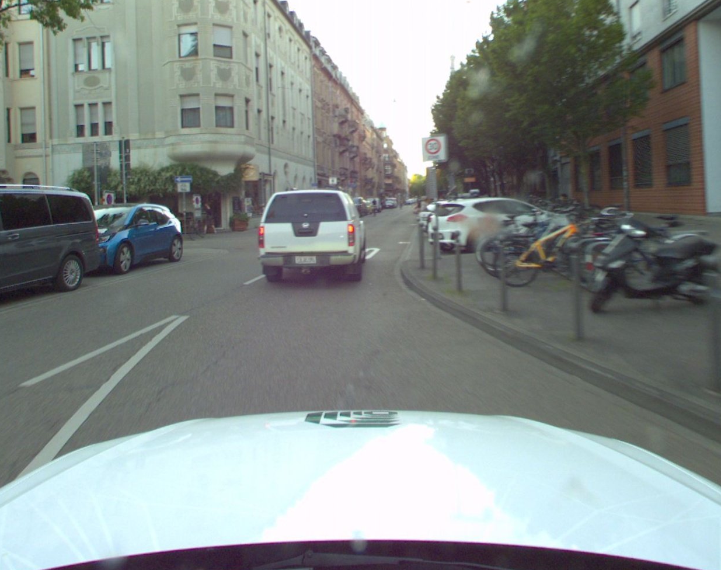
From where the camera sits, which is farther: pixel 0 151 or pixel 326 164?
pixel 326 164

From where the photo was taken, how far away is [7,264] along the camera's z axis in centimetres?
858

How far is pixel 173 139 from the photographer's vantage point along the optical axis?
28359 mm

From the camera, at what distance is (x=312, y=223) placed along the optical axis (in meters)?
9.76

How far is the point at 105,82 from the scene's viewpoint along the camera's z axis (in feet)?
95.4

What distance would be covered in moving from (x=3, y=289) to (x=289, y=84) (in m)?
37.1

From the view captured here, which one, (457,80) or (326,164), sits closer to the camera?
(457,80)

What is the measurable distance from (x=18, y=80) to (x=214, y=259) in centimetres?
2294

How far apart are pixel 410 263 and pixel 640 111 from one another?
12.9 m

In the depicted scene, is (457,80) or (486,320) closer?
(486,320)

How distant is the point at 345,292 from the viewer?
9673mm

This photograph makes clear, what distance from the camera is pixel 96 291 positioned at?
10.3 meters

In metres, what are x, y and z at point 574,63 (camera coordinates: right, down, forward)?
(7.58, -7.79, 19.55)

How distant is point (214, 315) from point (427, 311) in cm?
292

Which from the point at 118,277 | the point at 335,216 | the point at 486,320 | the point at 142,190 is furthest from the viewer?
the point at 142,190

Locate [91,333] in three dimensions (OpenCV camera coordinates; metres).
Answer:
(-3.30, 0.55, 6.93)

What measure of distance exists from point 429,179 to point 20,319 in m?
65.7

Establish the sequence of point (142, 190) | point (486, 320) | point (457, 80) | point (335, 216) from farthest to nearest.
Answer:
1. point (457, 80)
2. point (142, 190)
3. point (335, 216)
4. point (486, 320)

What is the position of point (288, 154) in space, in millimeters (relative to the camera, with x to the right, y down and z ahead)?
(-5645, -9743, 41581)

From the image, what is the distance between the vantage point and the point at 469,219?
595 inches

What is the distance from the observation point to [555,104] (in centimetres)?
2325

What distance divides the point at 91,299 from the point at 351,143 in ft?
233

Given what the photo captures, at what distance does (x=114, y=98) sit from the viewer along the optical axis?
29.2m
